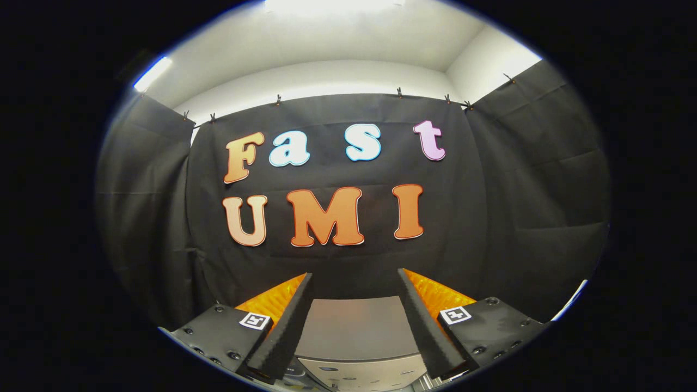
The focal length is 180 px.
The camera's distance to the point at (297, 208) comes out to 90 cm.
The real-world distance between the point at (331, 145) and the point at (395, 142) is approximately 37 cm.
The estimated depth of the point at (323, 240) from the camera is 89 cm.
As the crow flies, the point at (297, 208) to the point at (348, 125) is 63 cm.
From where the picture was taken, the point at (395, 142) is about 96 cm away.
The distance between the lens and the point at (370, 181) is 93 cm.
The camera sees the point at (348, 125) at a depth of 97 cm.
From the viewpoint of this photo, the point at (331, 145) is 95 cm away.
